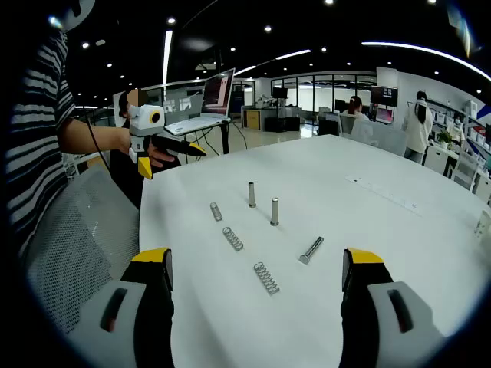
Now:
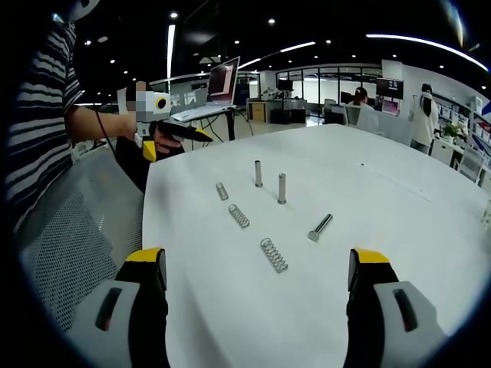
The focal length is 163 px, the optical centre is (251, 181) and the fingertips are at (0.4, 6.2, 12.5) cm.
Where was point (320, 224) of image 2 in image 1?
[311, 247]
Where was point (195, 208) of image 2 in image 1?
[190, 229]
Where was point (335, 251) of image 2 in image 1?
[325, 273]
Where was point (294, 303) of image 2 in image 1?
[287, 322]
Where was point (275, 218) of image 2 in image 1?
[267, 240]
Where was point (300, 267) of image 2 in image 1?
[292, 290]
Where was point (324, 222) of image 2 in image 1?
[315, 245]
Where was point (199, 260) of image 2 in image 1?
[197, 282]
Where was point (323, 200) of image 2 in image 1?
[315, 220]
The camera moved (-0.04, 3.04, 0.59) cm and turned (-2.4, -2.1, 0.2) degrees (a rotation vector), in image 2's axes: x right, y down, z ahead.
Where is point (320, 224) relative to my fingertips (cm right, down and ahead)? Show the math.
Match in image 1: (311, 247)
Lens distortion: too large to triangulate
Depth ≈ 23.4 cm
Right of the camera ≈ 10.8 cm
Down from the camera ≈ 6.8 cm
From the fingertips = (right, down, depth) − fingertips = (10.8, 6.8, 23.4) − (0.4, 6.2, 12.5) = (10.4, 0.6, 10.9) cm
Between the fingers? no
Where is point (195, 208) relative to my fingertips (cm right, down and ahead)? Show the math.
Match in image 1: (190, 229)
Lens distortion: too large to triangulate
Depth ≈ 30.0 cm
Right of the camera ≈ -10.9 cm
Down from the camera ≈ 5.4 cm
From the fingertips = (right, down, depth) − fingertips = (-10.9, 5.4, 30.0) − (0.4, 6.2, 12.5) = (-11.3, -0.8, 17.5) cm
Between the fingers? no
